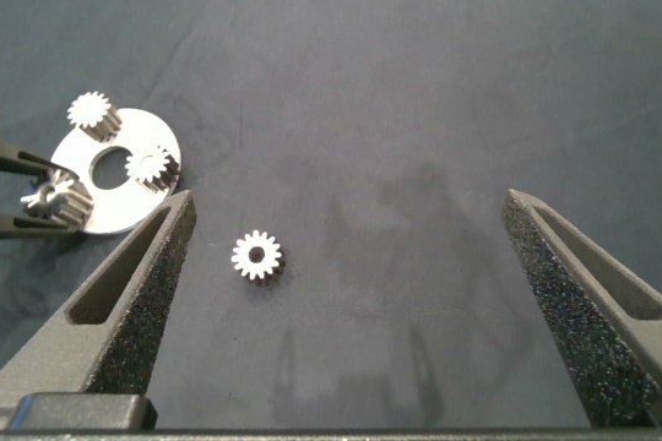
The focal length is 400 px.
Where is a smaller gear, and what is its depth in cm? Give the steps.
Location: (259, 257)
Edge pixels: (242, 274), (275, 241)
Apparent span = √((275 - 242)² + (274 - 241)²) = 47 px
Real span ≈ 3.9 cm
Distance from the camera = focal length × real span / apparent span = 400 × 3.9 / 47 = 33.2 cm
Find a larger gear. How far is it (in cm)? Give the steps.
Location: (59, 202)
Edge pixels: (41, 184), (78, 224)
Apparent span = √((78 - 41)² + (224 - 184)²) = 54 px
Real span ≈ 4.7 cm
Distance from the camera = focal length × real span / apparent span = 400 × 4.7 / 54 = 34.8 cm
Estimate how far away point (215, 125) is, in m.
0.41
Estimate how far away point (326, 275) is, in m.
0.35
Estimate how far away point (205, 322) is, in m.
0.35
